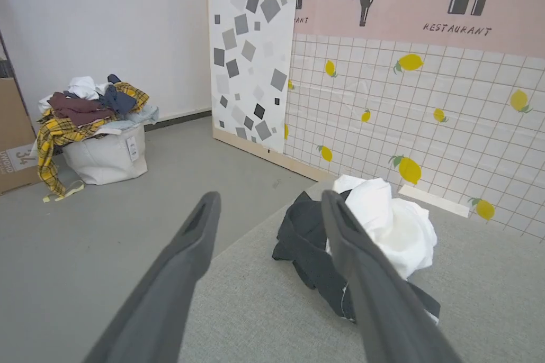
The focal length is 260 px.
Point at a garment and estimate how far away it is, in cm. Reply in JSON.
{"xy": [83, 110], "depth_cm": 99.3}
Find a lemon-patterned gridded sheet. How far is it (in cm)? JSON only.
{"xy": [467, 123], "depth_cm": 79.5}
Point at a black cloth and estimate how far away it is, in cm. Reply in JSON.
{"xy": [116, 99], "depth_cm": 107.7}
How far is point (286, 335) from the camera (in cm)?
26.8
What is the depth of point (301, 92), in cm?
113.6
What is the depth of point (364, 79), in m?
0.954
